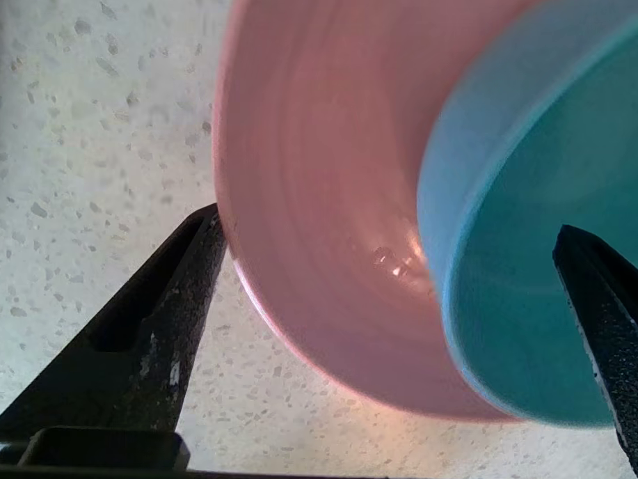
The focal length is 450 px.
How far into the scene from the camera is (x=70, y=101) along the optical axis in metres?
0.131

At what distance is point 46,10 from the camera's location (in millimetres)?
118

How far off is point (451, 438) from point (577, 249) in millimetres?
170

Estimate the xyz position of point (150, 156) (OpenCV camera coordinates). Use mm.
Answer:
(-51, -25, 141)

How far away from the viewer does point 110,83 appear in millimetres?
128

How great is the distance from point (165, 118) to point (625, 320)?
12.6cm

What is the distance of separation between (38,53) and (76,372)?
93 millimetres

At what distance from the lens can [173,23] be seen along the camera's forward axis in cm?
12.0

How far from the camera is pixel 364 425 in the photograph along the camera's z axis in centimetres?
22.0

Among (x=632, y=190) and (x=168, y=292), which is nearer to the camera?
(x=168, y=292)

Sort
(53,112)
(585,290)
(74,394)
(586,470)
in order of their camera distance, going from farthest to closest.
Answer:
(586,470), (53,112), (585,290), (74,394)

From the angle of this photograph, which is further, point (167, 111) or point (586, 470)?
point (586, 470)

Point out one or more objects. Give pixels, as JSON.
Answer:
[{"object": "teal bowl", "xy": [602, 130]}]

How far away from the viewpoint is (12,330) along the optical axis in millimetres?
171

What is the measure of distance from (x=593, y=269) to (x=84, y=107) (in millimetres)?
137

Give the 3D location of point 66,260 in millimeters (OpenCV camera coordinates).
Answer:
(-85, 7, 158)

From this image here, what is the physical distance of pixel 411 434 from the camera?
23.0 centimetres

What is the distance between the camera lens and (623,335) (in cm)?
8.3
